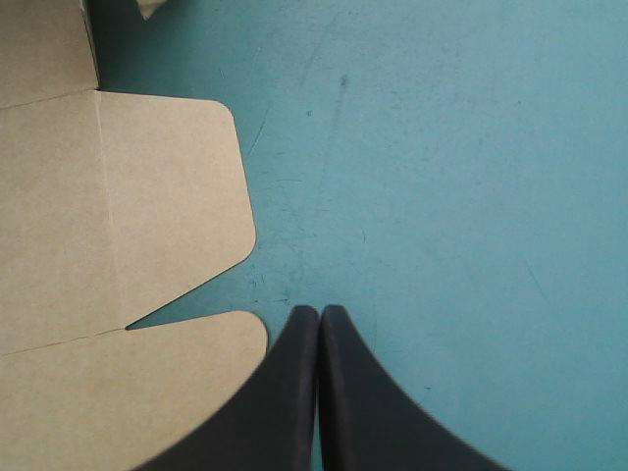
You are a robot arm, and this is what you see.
**Question:** Please give distance of the point at x=115, y=293 from the point at x=412, y=432. (Unit: centimeters) Tell me briefly.
**Answer:** The 3D distance between the point at x=115, y=293 and the point at x=412, y=432 comes to 30.8 cm.

**Question:** What's the camera's distance to the point at x=488, y=411, in centimeters? Tell me briefly.
**Answer:** Measured from the camera, the point at x=488, y=411 is 31.7 cm away.

**Question:** What's the distance to the point at x=601, y=269 from the camera position, in centimeters? Tell me briefly.
**Answer:** The camera is separated from the point at x=601, y=269 by 33.8 cm.

